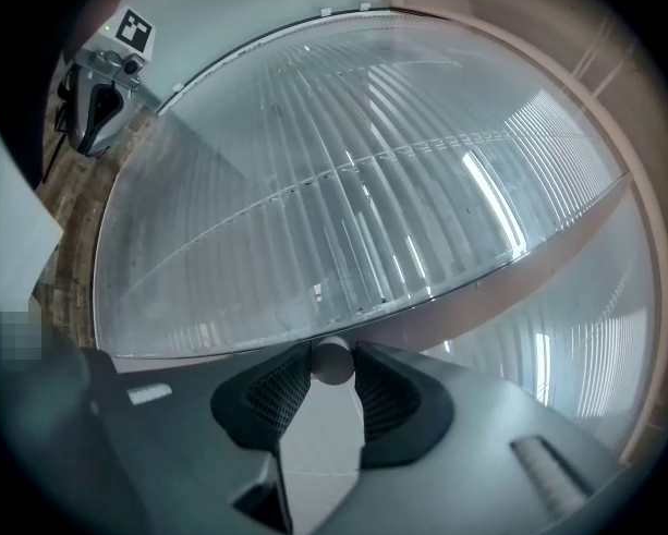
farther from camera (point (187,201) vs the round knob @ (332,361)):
point (187,201)
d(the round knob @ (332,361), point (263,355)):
4.6cm
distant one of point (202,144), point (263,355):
point (202,144)
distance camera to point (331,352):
9.8cm
